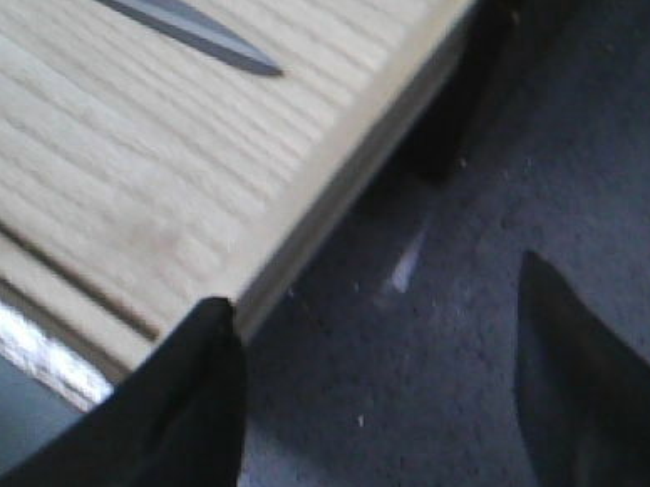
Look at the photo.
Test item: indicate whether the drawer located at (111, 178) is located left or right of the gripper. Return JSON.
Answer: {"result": "left"}
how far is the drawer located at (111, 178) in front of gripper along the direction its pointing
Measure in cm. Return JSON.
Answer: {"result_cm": 14.1}
